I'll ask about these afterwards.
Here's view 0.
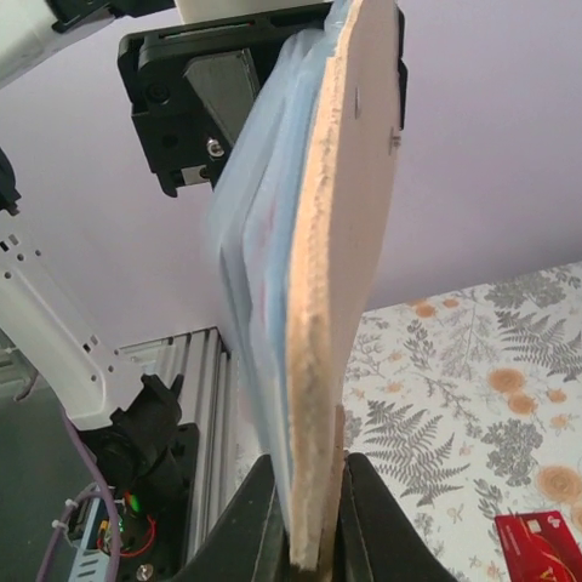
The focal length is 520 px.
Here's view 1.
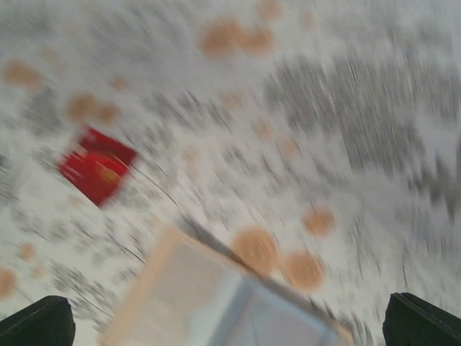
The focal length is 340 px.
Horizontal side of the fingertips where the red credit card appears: left
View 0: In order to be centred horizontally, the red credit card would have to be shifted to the left.
